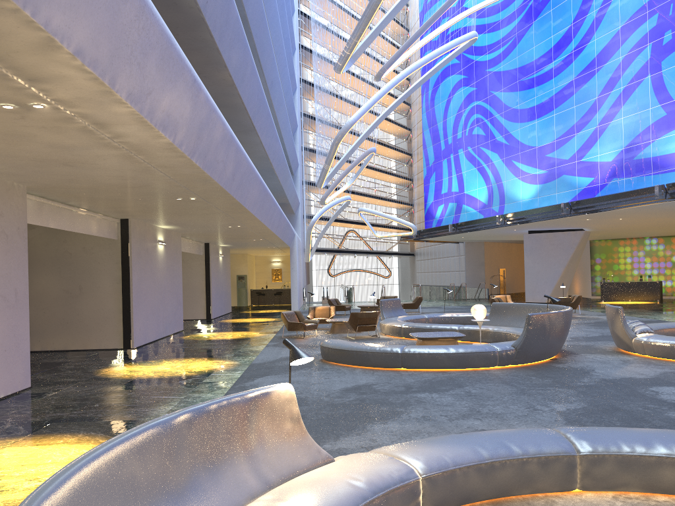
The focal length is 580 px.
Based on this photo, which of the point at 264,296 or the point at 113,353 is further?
the point at 264,296

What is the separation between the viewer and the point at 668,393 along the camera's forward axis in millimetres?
8167

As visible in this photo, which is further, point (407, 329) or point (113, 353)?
point (407, 329)

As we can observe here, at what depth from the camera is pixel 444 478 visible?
13.7 feet

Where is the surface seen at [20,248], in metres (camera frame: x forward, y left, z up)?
(9.75, 5.28, 0.42)

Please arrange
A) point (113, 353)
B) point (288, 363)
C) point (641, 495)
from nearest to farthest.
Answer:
point (641, 495), point (288, 363), point (113, 353)

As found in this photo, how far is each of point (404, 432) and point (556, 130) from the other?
2536 cm

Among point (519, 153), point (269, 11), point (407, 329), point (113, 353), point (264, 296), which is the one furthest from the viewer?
point (264, 296)

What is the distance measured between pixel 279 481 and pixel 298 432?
16.2 inches

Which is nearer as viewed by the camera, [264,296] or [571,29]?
[571,29]

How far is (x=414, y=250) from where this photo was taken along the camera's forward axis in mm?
63904

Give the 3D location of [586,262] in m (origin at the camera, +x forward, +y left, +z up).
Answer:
(37.47, -16.00, 0.67)

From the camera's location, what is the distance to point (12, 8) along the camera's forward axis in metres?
3.58

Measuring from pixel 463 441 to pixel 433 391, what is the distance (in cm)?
420

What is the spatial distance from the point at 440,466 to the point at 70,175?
24.8ft

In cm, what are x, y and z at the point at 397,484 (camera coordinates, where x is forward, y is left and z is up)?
(392, -40, -142)

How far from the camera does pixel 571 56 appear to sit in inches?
1068

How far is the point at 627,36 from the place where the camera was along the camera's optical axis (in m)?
24.0

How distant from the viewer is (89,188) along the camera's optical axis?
10398 mm

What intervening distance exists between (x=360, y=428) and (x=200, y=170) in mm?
4729

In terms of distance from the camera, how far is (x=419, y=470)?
4.14m

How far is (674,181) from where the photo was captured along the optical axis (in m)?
22.1

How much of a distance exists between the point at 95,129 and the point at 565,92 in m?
26.0
